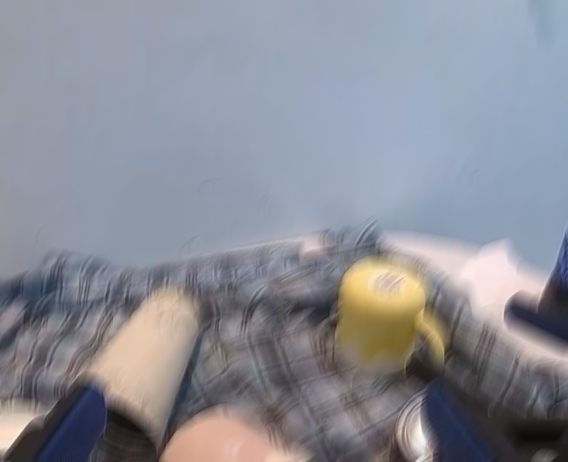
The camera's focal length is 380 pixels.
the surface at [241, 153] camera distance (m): 0.526
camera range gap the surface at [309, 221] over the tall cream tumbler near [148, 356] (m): 0.326
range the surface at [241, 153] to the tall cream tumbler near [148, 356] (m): 0.324
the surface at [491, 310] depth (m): 0.441
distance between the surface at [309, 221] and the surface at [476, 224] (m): 0.406
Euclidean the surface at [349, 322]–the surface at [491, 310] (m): 0.235
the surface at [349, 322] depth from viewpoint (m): 0.341
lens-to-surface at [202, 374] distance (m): 0.357
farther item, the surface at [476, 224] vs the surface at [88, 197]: surface at [476, 224]
